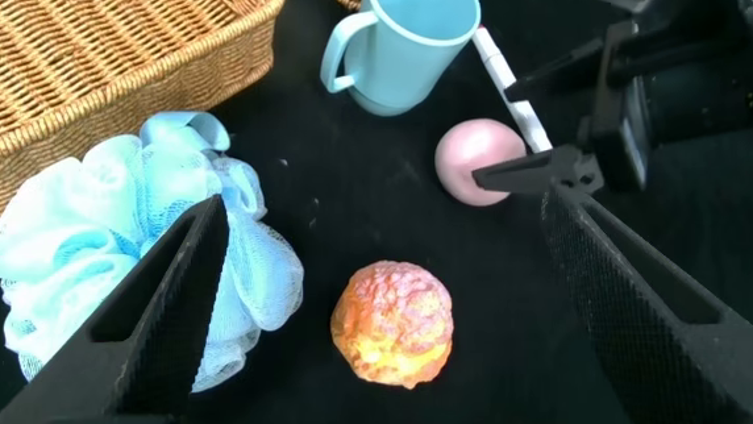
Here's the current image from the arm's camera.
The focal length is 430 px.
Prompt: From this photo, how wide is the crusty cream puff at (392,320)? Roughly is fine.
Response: My estimate is 7 centimetres.

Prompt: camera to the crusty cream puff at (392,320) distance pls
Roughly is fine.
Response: Its depth is about 24 centimetres.

